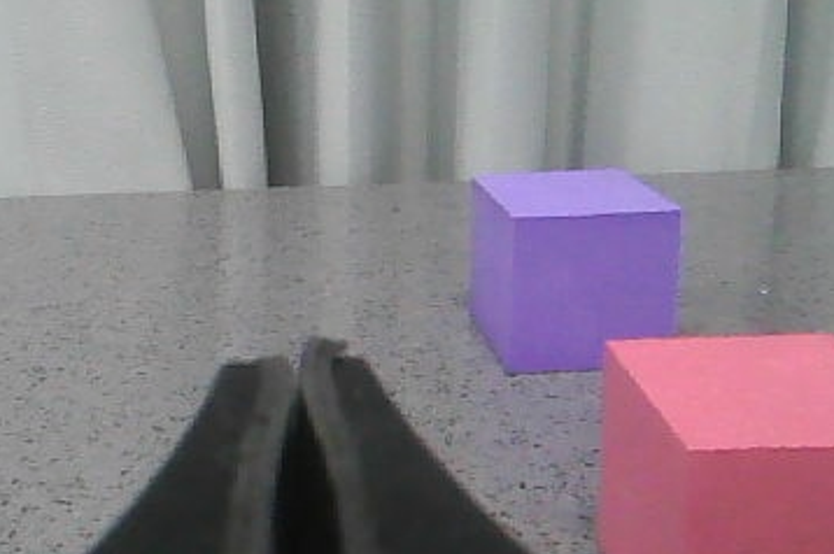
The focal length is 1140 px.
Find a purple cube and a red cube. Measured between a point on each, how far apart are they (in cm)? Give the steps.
Purple cube: at (576, 250), depth ≈ 40.4 cm
Red cube: at (783, 489), depth ≈ 24.2 cm
Difference in the image plane ≈ 3.9 cm
Depth difference = 40.4 - 24.2 = 16.2 cm
Total distance = √(difference in the image plane² + depth difference²) = √(3.9² + 16.2²) = 16.7 cm
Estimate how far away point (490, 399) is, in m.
0.39
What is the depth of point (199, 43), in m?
0.67
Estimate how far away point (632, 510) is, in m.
0.28
